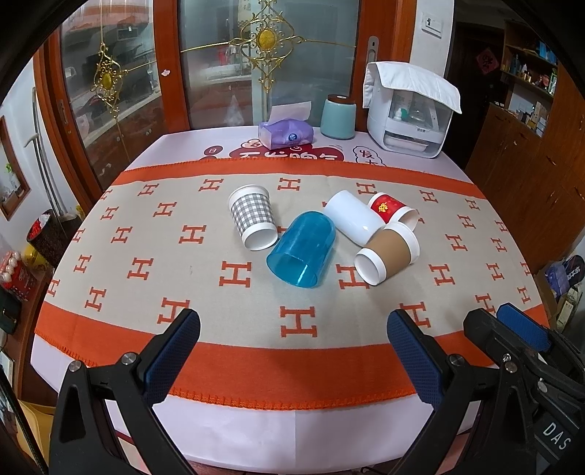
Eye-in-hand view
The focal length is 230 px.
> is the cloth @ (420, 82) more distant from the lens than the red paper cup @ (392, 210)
Yep
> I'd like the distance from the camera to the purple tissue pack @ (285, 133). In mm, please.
That's 554 mm.
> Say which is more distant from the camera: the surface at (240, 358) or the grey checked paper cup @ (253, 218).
The farther one is the grey checked paper cup @ (253, 218).
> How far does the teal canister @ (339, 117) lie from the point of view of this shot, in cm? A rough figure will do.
The teal canister @ (339, 117) sits about 59 cm away.
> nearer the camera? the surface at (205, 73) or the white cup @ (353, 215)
The white cup @ (353, 215), by the look of it.
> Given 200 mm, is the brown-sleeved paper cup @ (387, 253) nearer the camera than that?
Nope
